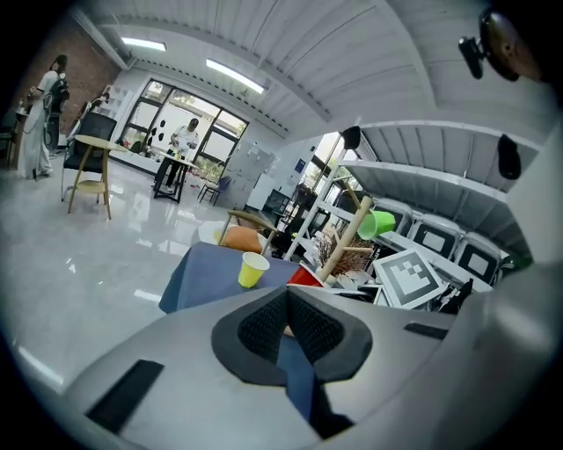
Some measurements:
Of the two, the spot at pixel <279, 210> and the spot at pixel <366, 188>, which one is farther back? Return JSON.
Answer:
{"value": "spot at pixel <279, 210>"}
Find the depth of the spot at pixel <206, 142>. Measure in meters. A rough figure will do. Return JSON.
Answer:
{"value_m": 3.2}
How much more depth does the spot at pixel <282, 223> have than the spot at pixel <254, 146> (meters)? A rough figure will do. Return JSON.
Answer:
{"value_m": 0.7}
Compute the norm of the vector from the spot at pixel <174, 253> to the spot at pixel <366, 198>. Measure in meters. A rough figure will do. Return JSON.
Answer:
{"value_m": 1.6}
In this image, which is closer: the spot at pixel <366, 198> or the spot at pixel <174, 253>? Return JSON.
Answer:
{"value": "spot at pixel <366, 198>"}
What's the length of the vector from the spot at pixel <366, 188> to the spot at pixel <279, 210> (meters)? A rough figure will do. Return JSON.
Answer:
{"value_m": 3.3}
